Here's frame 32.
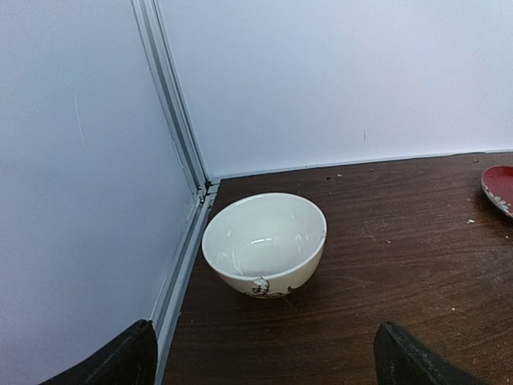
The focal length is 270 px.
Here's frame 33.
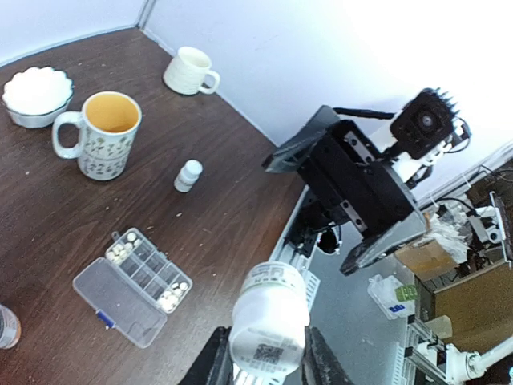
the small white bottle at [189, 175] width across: 0.035 m
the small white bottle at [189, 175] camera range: 0.443 m
